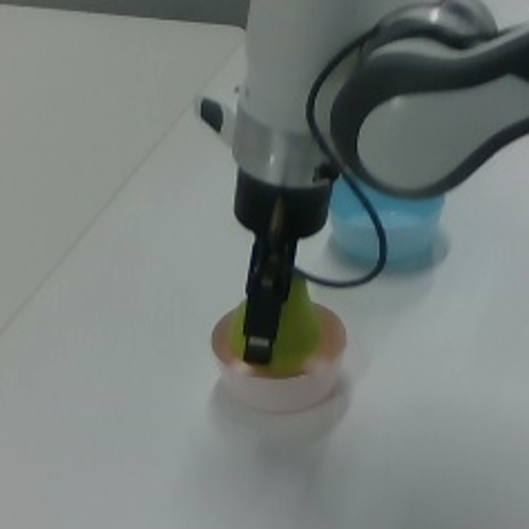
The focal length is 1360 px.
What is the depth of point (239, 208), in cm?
103.8
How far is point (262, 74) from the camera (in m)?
0.95
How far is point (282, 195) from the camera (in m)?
1.03
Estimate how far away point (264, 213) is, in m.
1.02
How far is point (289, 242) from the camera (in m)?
1.03
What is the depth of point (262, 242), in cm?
103.8
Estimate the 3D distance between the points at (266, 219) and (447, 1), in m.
0.21
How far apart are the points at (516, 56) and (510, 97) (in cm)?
2.5
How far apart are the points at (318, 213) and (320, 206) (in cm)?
0.6
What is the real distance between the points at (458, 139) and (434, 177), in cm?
3.0
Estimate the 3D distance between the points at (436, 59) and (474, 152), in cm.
6.3
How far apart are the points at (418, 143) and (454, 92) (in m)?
0.04
